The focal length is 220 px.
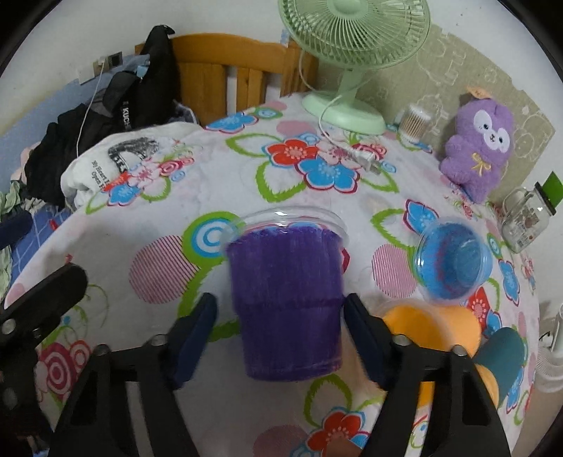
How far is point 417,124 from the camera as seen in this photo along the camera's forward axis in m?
0.322

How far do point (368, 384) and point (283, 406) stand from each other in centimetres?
6.2

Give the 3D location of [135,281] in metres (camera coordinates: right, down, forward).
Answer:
(-0.112, 0.032, 0.139)

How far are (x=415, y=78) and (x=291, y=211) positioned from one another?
1.383ft

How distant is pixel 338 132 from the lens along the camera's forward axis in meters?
0.308

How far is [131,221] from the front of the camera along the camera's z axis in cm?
16.8

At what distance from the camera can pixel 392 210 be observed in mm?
221

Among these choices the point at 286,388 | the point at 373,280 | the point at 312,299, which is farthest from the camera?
the point at 373,280

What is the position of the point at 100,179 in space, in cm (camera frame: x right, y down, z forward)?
(-32.6, -11.2, 28.0)

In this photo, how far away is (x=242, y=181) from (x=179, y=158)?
0.295 feet

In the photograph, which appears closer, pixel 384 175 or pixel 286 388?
pixel 286 388

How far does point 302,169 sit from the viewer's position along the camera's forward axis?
0.236m

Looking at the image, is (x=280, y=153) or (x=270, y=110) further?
(x=270, y=110)

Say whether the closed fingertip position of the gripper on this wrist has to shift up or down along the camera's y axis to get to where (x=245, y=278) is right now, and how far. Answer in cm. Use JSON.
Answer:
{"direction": "up", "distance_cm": 1.9}

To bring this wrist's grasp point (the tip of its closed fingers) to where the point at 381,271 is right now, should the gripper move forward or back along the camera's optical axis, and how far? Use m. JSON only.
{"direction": "forward", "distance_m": 0.045}

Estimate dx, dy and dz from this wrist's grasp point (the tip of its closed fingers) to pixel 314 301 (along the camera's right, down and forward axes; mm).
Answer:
(14, -9, -36)

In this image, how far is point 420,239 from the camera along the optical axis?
20.3 centimetres

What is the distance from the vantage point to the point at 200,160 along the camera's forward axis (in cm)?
22.5

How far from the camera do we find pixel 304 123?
307 millimetres

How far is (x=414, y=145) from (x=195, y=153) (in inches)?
15.94

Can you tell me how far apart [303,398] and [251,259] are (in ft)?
0.324

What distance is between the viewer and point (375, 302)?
15.8cm

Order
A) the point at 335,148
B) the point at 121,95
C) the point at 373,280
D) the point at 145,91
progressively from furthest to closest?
1. the point at 145,91
2. the point at 121,95
3. the point at 335,148
4. the point at 373,280

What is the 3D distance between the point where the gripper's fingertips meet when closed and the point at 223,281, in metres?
0.049

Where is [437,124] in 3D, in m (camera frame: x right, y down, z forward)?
(0.340, -0.250, 0.324)

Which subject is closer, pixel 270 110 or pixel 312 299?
pixel 312 299

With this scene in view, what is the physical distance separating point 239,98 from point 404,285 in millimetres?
652
